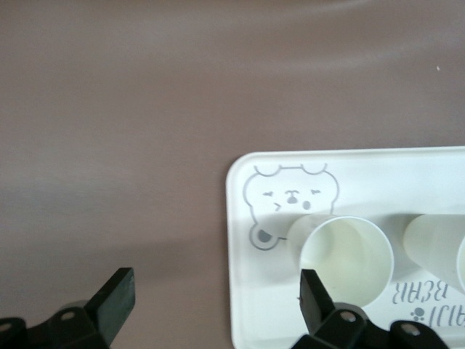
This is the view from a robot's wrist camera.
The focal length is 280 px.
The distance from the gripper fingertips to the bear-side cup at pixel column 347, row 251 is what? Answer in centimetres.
19

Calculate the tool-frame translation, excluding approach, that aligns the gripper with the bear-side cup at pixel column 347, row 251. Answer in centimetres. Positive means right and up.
13, -3

